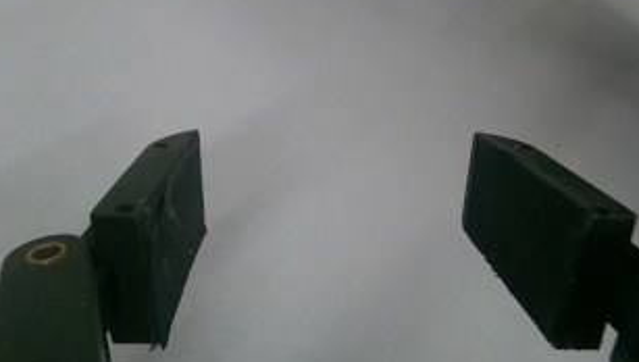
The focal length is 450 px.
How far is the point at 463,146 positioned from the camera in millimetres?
207

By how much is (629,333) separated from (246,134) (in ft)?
0.41

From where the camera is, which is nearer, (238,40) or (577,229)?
(577,229)

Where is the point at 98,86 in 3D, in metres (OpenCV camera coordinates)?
(-0.074, -0.032, 0.146)

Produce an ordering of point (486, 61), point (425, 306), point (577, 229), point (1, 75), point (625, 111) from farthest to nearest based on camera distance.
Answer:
point (625, 111), point (486, 61), point (425, 306), point (1, 75), point (577, 229)

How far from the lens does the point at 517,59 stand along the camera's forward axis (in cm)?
24.8

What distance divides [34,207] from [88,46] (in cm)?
5.9

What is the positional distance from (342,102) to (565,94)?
0.467 ft

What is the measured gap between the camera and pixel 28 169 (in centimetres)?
12.8

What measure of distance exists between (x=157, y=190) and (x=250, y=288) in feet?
0.25

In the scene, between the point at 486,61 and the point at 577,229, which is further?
the point at 486,61

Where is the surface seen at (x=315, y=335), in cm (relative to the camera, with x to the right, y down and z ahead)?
(-0.2, 5.0, 14.8)

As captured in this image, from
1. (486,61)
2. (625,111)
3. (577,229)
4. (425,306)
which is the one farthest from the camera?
(625,111)

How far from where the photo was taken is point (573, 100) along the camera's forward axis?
25.5 centimetres

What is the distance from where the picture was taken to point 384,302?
163 mm

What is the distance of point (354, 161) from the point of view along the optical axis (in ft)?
0.59

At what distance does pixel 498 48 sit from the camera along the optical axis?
24.4cm

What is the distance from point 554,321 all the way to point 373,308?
8.3cm

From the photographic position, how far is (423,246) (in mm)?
178

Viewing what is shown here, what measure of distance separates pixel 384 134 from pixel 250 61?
0.205 feet

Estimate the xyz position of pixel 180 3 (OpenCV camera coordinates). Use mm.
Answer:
(-55, -70, 171)

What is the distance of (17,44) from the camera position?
13.9cm

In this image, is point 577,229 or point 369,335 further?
point 369,335
